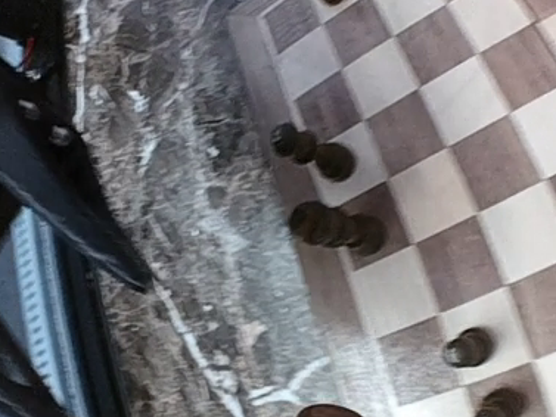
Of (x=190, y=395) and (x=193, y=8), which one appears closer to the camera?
(x=190, y=395)

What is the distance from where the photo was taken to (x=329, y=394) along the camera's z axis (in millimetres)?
240

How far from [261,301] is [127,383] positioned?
0.134 metres

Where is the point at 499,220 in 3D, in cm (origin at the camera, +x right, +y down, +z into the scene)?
(8.5, 0.4, 18.2)

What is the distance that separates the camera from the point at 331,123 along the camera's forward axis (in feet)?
0.770

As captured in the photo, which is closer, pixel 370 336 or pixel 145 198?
pixel 370 336

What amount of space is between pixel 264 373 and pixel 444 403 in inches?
4.38

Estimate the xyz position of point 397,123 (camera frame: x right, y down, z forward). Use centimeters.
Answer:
(5.2, -3.7, 21.4)

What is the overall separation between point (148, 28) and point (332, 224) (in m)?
0.280

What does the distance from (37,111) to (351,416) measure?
129mm

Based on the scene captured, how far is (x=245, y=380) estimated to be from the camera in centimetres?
27.2

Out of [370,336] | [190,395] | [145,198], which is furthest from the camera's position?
[145,198]

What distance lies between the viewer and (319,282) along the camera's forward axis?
226 mm

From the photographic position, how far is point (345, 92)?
0.762ft

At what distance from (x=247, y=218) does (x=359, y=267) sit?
93mm

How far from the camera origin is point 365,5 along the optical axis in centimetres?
23.3

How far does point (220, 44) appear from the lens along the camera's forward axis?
325 mm

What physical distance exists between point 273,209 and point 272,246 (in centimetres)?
2.0

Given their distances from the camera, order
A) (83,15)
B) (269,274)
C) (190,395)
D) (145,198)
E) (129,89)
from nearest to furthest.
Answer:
(269,274) < (190,395) < (145,198) < (129,89) < (83,15)

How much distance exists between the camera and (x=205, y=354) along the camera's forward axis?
0.292 metres

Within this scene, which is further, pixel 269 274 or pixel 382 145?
pixel 269 274

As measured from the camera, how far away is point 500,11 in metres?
0.191

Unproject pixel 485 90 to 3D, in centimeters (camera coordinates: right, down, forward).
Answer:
(8.5, -4.9, 19.2)
